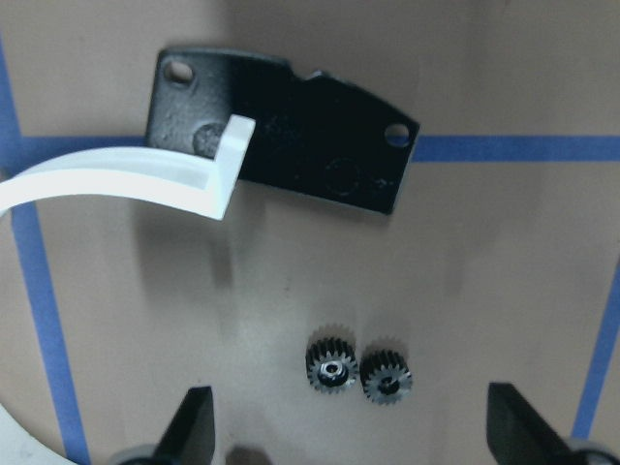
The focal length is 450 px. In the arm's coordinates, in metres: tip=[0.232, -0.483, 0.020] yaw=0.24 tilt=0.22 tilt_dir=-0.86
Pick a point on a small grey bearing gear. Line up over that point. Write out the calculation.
Small grey bearing gear: pixel (332, 368)
Where the gripper would land: (335, 349)
Error right in the picture ≈ -0.002 m
Error up in the picture ≈ -0.011 m
Picture right, in the arm's axes = (cos(yaw), sin(yaw)) = (cos(0.24), sin(0.24)) = (0.971, 0.238)
Picture up, in the arm's axes = (-sin(yaw), cos(yaw)) = (-0.238, 0.971)
Move = error right · picture right + error up · picture up = -0.002 · (0.971, 0.238) + (-0.011) · (-0.238, 0.971) = (0.001, -0.011) m
Goal = tip + move = (0.232, -0.483) + (0.001, -0.011) = (0.233, -0.494) m
Length of the move = √(0.001² + (-0.011)²) = 0.011 m
Lined up already (within 0.02 m)? 0.011 < 0.02, so yes
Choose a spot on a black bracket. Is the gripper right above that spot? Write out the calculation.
Black bracket: pixel (327, 140)
Where the gripper would land: (335, 349)
Error right in the picture ≈ -0.003 m
Error up in the picture ≈ 0.087 m
Picture right, in the arm's axes = (cos(yaw), sin(yaw)) = (cos(0.24), sin(0.24)) = (0.971, 0.238)
Picture up, in the arm's axes = (-sin(yaw), cos(yaw)) = (-0.238, 0.971)
Move = error right · picture right + error up · picture up = -0.003 · (0.971, 0.238) + 0.087 · (-0.238, 0.971) = (-0.024, 0.084) m
Goal = tip + move = (0.232, -0.483) + (-0.024, 0.084) = (0.208, -0.399) m
Length of the move = √((-0.024)² + 0.084²) = 0.087 m
Lined up (within 0.02 m)? 0.087 ≥ 0.02, so no
